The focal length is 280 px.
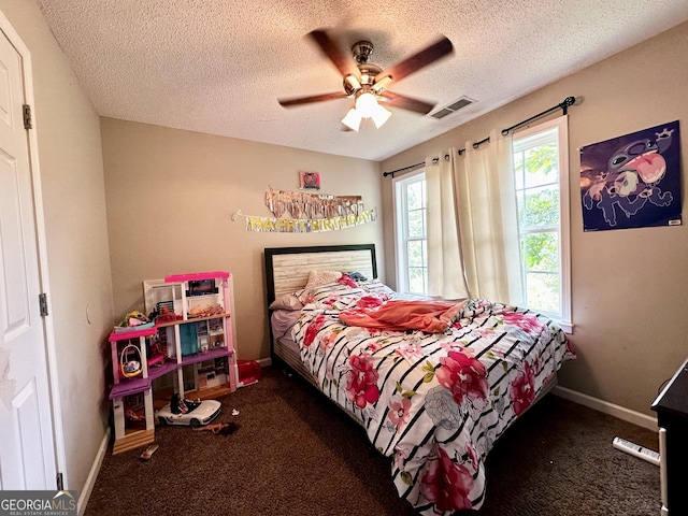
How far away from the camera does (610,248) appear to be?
2031 millimetres

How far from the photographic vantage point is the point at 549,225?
243 centimetres

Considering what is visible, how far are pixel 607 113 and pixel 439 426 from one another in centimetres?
242

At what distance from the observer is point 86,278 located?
1.82m

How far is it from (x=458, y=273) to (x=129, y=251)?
3243 millimetres

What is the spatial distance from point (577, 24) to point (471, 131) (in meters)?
1.21

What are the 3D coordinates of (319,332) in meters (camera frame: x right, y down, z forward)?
(-0.19, 0.58, 2.15)

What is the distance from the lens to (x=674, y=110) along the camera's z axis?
174 cm

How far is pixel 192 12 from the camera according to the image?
1478mm

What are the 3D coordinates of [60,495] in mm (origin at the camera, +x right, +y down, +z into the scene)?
(-1243, 1040, 1227)

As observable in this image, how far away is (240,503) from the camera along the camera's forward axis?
4.74 ft

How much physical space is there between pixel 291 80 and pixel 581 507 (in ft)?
9.97

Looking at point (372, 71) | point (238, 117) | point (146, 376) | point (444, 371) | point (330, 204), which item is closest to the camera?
point (444, 371)

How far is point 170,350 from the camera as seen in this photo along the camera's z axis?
2445 mm

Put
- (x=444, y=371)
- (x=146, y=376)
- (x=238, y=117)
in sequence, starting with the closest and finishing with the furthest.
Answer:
1. (x=444, y=371)
2. (x=146, y=376)
3. (x=238, y=117)

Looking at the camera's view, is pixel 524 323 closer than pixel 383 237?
Yes

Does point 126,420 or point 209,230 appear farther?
point 209,230

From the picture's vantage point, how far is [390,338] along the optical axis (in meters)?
1.83

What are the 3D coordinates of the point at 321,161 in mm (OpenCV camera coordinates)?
(-285, -1245, 3617)

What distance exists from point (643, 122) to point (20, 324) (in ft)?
11.5

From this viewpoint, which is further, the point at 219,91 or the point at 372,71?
the point at 219,91

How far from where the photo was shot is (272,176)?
3277 mm

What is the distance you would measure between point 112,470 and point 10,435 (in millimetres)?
1066
